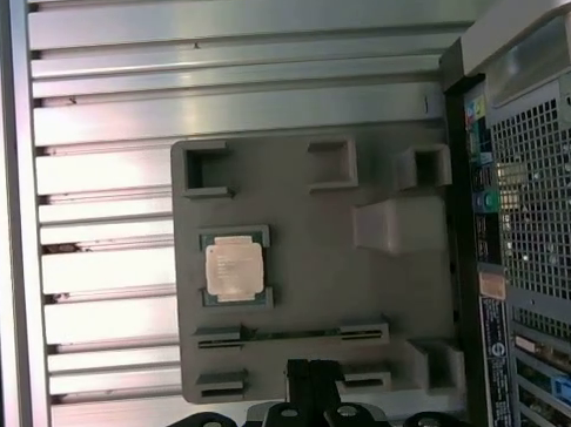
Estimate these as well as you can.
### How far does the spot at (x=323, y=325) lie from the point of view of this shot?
Its depth is about 14.5 in.

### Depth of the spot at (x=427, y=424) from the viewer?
Looks like 4.3 in.

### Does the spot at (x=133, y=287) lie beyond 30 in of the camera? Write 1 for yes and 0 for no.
0

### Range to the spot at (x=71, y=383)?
The camera is 14.5 in from the spot at (x=71, y=383).

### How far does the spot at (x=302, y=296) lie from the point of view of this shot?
Somewhere near 14.5 in.

